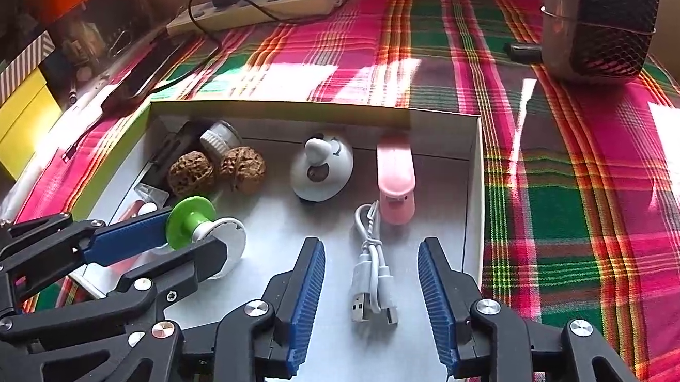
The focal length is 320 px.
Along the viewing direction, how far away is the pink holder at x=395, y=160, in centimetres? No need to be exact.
16 cm
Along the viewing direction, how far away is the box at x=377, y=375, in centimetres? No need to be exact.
11 cm
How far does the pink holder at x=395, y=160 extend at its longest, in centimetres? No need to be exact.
5 cm
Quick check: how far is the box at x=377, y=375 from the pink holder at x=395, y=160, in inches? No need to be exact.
4 in
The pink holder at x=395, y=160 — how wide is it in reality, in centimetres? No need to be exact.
2 cm
